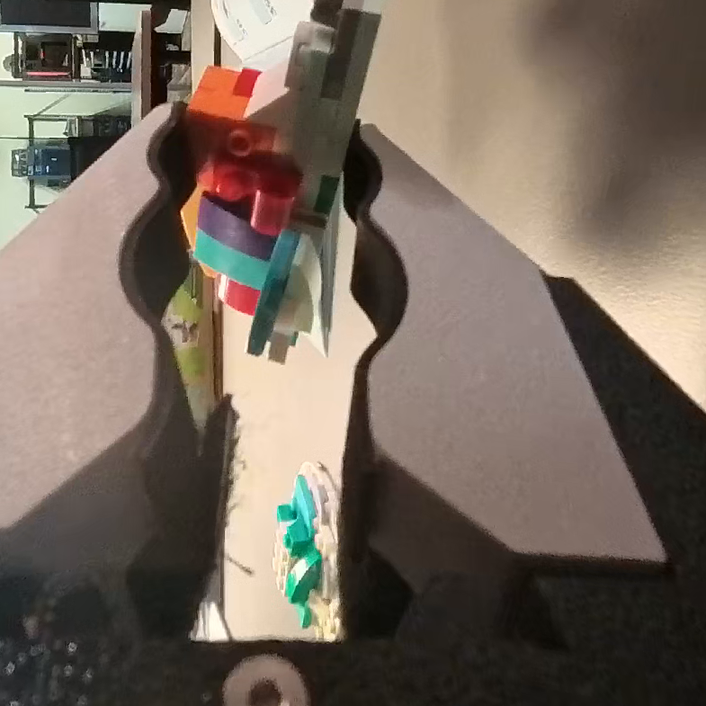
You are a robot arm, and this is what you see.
Question: Report the depth value at the spot at pixel <531, 60>.
A. 36.9 centimetres
B. 8.7 centimetres
C. 14.1 centimetres
D. 22.8 centimetres
Answer: C

Question: How far away does the spot at pixel <478, 481> sit from the point where this was shot?
A. 11.3 centimetres
B. 7.5 centimetres
C. 17.1 centimetres
Answer: B

Question: ok so the spot at pixel <261, 471> and the spot at pixel <688, 630>, which one is further away from the camera in this shot
A. the spot at pixel <688, 630>
B. the spot at pixel <261, 471>
Answer: B

Question: Which one is more in the foreground, the spot at pixel <96, 189> or the spot at pixel <3, 354>?
A. the spot at pixel <96, 189>
B. the spot at pixel <3, 354>
Answer: B

Question: the depth at the spot at pixel <117, 337>?
A. 8.2 centimetres
B. 3.8 centimetres
C. 17.8 centimetres
D. 38.6 centimetres
Answer: A

Question: Can you measure the spot at pixel <117, 337> to the spot at pixel <531, 60>?
A. 22.5 centimetres
B. 10.3 centimetres
C. 4.7 centimetres
Answer: B

